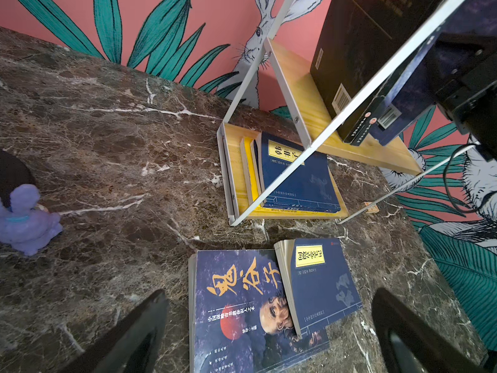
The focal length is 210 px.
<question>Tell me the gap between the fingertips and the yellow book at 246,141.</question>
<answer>approx. 13.4 inches</answer>
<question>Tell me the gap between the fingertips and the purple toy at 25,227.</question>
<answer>approx. 9.5 inches</answer>
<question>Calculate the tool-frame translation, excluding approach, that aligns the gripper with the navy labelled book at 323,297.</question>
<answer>right: 3.8 inches, then down: 9.4 inches</answer>
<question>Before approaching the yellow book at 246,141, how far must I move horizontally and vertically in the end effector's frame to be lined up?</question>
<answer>left: 1.5 inches, then down: 1.3 inches</answer>
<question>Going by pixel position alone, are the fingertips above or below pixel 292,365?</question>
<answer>above</answer>
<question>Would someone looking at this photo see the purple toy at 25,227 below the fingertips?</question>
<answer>no</answer>
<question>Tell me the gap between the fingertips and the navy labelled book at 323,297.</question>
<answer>approx. 12.2 inches</answer>
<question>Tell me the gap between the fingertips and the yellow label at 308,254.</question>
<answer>approx. 11.7 inches</answer>
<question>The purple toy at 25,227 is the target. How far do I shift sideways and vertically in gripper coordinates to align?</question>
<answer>left: 8.6 inches, then down: 1.3 inches</answer>
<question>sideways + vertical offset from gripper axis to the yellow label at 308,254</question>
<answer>right: 3.0 inches, then down: 7.5 inches</answer>
